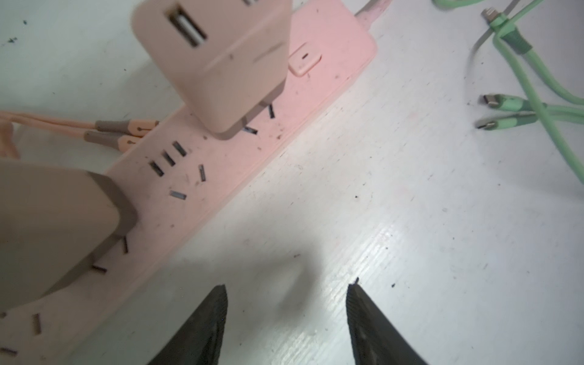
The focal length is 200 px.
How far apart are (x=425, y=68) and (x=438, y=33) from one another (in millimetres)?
28

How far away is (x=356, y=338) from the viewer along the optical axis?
8.5 centimetres

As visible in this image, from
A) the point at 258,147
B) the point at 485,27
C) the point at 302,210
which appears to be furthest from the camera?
the point at 485,27

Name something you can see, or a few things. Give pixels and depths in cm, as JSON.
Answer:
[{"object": "pink power strip", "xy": [221, 176], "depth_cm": 9.5}]

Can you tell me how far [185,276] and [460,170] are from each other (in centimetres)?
18.0

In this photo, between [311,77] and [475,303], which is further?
[475,303]

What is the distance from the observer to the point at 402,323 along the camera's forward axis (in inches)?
4.76

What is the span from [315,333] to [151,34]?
0.142 m

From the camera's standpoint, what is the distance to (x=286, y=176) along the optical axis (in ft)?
0.407

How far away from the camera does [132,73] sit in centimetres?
12.3

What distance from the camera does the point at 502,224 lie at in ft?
0.437

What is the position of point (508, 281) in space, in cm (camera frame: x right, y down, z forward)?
(13.9, 6.0, 12.9)

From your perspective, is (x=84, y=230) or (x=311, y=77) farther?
(x=311, y=77)

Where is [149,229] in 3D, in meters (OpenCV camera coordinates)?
(-0.061, 0.020, 0.089)

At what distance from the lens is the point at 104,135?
0.113 m

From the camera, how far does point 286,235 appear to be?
12.0 centimetres

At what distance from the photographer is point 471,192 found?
133mm

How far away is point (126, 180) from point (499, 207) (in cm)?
21.5
